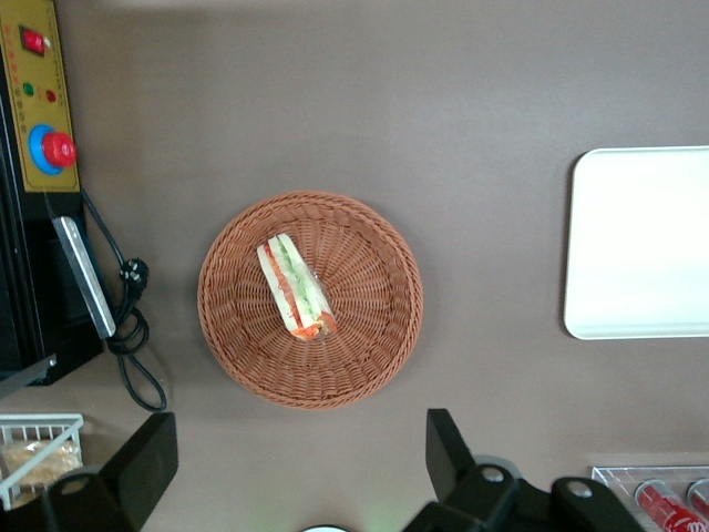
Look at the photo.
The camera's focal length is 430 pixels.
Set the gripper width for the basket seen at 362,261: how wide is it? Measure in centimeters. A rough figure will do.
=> The basket seen at 362,261 is approximately 29 cm in width.
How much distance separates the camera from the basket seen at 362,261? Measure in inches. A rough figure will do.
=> The distance between the lens and the basket seen at 362,261 is 23 in.
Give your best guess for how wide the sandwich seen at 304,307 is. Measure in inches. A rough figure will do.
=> Measured across, the sandwich seen at 304,307 comes to 2 in.
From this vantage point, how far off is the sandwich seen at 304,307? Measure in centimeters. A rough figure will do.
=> Looking through the camera, the sandwich seen at 304,307 is about 49 cm away.
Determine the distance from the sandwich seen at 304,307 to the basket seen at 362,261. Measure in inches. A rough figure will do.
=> The distance from the sandwich seen at 304,307 to the basket seen at 362,261 is 5 in.
